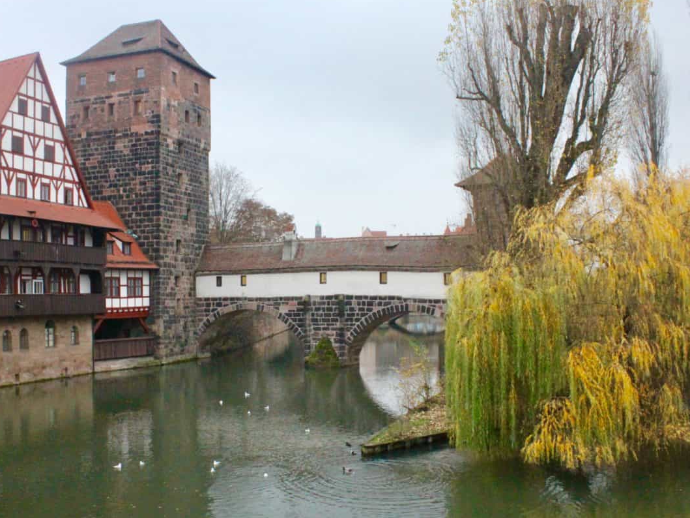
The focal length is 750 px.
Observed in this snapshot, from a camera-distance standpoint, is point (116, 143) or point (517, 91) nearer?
point (517, 91)

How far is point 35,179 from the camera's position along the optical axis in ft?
73.3

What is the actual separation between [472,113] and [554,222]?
8260mm

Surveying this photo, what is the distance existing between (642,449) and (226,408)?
1032 centimetres

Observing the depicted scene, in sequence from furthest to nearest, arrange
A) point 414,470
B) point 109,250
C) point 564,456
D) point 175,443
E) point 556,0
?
1. point 109,250
2. point 556,0
3. point 175,443
4. point 414,470
5. point 564,456

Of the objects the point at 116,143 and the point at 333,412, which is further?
the point at 116,143

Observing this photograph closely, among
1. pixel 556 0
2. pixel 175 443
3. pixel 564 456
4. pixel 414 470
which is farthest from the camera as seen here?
pixel 556 0

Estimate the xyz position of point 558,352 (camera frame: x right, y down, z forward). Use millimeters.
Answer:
(3128, 1372, 11165)

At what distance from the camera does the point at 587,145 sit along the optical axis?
18.4 meters

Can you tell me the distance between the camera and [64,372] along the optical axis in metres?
23.4

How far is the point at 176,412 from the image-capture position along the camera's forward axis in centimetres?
1853

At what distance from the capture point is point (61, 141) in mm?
23356

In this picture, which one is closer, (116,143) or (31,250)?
(31,250)

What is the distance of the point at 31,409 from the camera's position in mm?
18174

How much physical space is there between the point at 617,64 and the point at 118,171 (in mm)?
18351

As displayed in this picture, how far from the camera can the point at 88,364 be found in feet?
80.3

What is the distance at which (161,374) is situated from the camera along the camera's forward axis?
2562 cm

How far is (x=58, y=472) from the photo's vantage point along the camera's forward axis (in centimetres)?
1274

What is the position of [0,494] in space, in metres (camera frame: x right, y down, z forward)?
(-5.30, 3.62, 11.36)

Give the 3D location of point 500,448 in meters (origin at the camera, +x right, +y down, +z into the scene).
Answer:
(2.34, 2.87, 11.49)

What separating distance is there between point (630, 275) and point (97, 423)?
39.1 feet

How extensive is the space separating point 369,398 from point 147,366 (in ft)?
33.0

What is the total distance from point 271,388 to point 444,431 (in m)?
9.32
